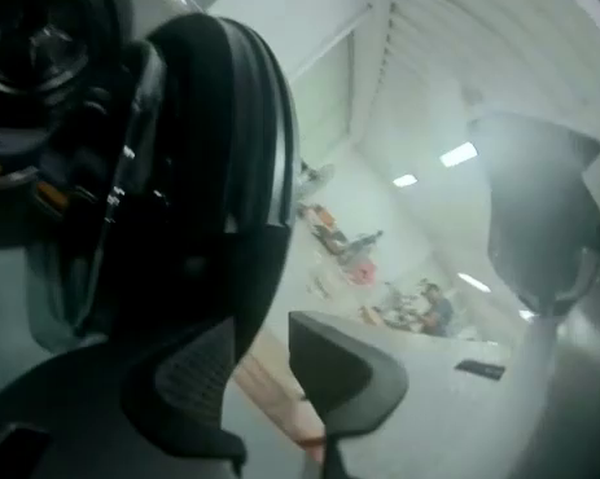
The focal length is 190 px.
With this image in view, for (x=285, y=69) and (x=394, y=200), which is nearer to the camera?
(x=285, y=69)

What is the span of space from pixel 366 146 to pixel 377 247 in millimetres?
3022

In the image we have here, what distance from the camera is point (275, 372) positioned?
39.48 inches

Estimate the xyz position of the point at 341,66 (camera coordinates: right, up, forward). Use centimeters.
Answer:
(67.1, 232.6, 210.3)

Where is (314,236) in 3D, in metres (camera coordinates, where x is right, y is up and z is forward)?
(0.402, 0.088, 5.506)

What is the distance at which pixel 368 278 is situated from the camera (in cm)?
532.6

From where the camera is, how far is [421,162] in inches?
140.02

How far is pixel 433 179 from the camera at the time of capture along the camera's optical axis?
3635mm

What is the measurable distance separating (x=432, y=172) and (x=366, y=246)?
2923 millimetres

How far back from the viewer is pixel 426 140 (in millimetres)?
2883

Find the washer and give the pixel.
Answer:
(5, 21)

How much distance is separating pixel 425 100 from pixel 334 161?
3.48 meters

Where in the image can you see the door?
[226, 124]

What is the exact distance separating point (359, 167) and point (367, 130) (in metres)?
1.24

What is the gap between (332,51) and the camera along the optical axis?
1713 mm

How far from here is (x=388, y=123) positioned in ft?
11.36

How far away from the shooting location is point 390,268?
6.00 m

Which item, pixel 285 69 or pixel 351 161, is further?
pixel 351 161

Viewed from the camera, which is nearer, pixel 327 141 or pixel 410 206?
pixel 327 141
